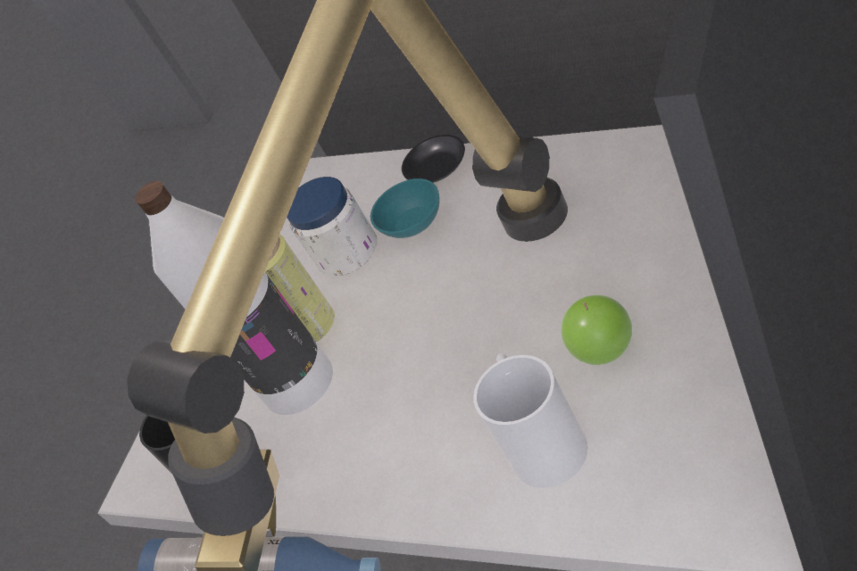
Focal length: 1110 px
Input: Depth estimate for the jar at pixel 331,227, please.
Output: 129.5 centimeters
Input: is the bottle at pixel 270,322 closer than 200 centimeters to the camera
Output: yes
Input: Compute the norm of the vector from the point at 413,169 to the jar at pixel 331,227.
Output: 18.2 centimeters
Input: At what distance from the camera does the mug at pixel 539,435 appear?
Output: 98.8 centimeters
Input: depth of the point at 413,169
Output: 142.8 centimeters
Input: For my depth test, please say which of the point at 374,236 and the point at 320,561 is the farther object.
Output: the point at 374,236
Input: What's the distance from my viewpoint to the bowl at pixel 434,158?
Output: 143.1 centimeters
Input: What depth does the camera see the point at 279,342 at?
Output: 116.7 centimeters
